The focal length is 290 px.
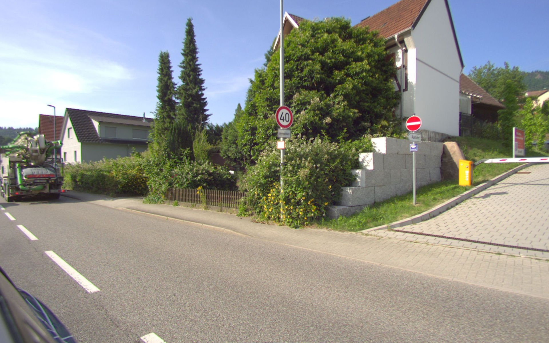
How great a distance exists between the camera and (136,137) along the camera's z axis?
37770 millimetres

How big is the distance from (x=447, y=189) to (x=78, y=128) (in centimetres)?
3809

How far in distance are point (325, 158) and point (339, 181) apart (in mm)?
797

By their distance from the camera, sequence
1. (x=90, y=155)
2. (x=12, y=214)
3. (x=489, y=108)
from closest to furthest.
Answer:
(x=12, y=214), (x=489, y=108), (x=90, y=155)

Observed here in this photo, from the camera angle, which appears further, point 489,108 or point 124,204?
point 489,108

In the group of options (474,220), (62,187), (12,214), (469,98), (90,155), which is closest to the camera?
(474,220)

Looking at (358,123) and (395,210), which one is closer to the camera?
(395,210)

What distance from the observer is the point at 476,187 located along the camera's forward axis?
9172 mm

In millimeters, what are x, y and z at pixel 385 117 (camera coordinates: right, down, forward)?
(4910, -2202, 12171)

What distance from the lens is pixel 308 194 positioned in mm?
7349

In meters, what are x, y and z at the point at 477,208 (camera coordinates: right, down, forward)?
(5.49, 0.99, 7.56)

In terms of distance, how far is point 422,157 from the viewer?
1070cm

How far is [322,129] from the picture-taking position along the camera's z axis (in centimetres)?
1074

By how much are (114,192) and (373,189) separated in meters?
15.4

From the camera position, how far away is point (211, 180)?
14356 millimetres

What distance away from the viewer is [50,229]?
319 inches

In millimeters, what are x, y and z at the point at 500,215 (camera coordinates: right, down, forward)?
(5414, 1041, 6712)

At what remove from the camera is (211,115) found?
3145 cm

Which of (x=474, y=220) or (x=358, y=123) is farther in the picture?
(x=358, y=123)

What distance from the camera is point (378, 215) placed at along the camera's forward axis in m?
7.35

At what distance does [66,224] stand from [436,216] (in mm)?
10721

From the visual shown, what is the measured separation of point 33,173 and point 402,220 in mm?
17092

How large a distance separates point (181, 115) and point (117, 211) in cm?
1946
